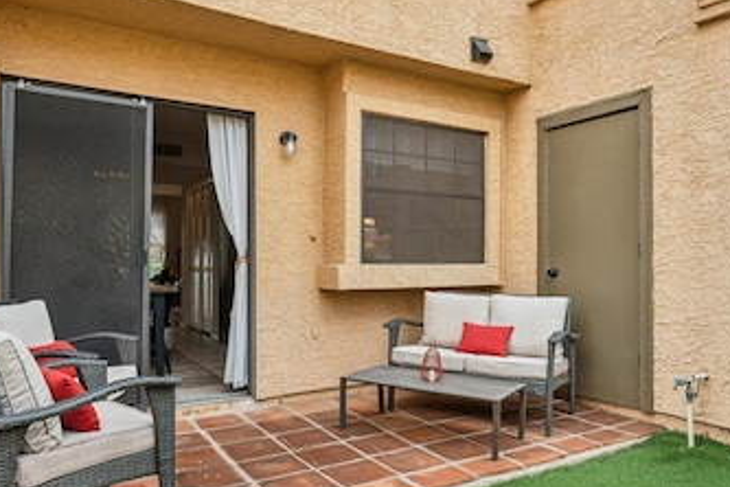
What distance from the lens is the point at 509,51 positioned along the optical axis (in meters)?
6.78

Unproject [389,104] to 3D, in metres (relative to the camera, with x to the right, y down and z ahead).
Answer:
(0.28, -1.53, 6.47)

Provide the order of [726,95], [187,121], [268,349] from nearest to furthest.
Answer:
[726,95] → [268,349] → [187,121]

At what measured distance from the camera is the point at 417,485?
3.96m

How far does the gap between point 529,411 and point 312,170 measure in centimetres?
338

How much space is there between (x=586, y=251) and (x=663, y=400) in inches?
65.8

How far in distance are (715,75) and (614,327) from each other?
2.52 meters

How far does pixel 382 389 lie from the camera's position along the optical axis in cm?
581

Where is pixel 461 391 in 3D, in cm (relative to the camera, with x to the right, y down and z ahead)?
(80, 121, 477)

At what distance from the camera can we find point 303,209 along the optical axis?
6366mm

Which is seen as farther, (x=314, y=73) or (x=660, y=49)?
(x=314, y=73)

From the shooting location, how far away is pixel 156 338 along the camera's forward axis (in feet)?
24.2

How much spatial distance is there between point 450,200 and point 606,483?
3725 mm

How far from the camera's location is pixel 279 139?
6240mm

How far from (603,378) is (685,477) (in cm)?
181

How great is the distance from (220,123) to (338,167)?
1.28 metres

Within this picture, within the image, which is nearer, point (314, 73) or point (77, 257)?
point (77, 257)

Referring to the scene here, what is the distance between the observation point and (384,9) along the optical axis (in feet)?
19.6

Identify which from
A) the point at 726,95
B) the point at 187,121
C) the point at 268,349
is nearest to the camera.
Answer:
the point at 726,95

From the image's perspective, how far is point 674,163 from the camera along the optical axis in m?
5.30

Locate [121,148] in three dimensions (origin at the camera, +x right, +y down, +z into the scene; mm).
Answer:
(-2189, -865, 5459)

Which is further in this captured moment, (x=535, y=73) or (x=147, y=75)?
(x=535, y=73)

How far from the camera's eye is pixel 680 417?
17.0 ft
